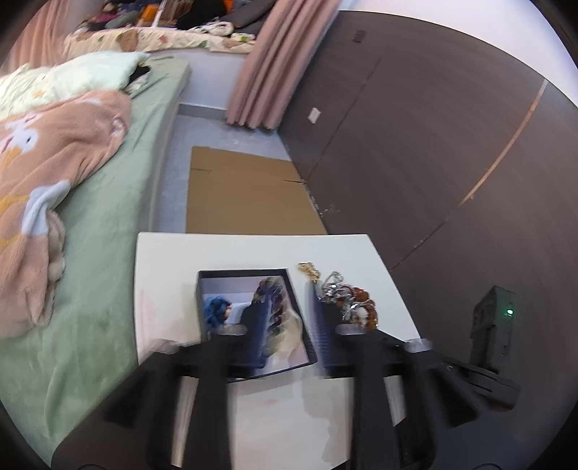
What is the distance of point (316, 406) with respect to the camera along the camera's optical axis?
0.212 meters

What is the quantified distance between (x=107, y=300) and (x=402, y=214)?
88.7cm

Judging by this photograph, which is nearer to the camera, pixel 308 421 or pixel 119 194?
pixel 308 421

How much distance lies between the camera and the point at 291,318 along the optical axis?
238 millimetres

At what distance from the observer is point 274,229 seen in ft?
3.378

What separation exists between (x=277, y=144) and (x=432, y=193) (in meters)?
1.251

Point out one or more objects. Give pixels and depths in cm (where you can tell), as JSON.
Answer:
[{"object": "green-sheeted bed", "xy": [108, 271], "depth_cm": 21.2}, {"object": "blue beaded bracelet", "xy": [216, 311]}]

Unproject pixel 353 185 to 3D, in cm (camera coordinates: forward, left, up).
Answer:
(100.4, -30.3, 22.1)

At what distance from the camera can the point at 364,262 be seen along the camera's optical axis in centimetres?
42.1

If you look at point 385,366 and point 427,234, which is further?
point 427,234

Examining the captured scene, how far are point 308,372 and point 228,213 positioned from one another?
83.8 cm

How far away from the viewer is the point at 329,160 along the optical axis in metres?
1.163

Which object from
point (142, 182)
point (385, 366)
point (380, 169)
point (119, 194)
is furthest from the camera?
point (380, 169)

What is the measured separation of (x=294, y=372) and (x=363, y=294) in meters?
0.172

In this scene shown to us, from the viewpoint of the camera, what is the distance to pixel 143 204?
1.108ft

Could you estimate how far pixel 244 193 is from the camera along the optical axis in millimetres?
1106

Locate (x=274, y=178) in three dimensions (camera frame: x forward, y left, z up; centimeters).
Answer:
(129.8, 8.8, 32.0)

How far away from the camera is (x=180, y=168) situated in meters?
1.032
